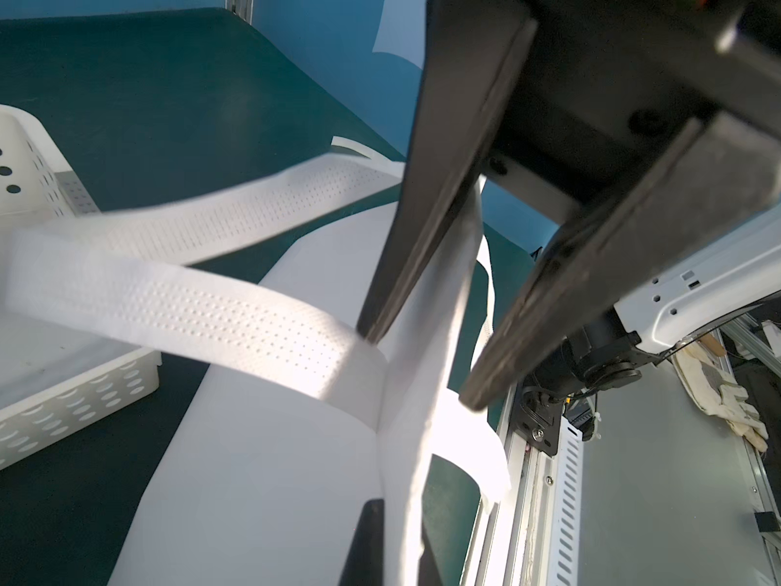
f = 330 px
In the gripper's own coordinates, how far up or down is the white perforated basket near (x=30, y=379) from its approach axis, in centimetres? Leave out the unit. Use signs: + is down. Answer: 5.2
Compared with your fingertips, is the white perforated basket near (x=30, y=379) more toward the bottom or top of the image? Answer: top
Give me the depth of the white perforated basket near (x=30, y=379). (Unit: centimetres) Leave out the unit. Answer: 22.5
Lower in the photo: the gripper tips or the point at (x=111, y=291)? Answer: the gripper tips
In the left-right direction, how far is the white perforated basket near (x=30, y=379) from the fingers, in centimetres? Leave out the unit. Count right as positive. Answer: -25.4
